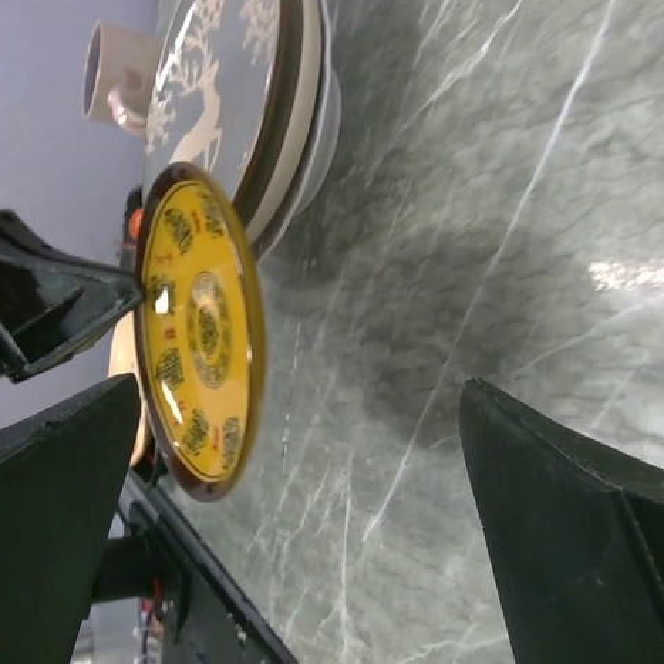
1. If the mug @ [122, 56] were pushed directly away from the centre of the photo, which way would it move in the image, left or right?
Left.
2. If the camera pans left, will the mug drift toward the middle of the frame?
Yes.
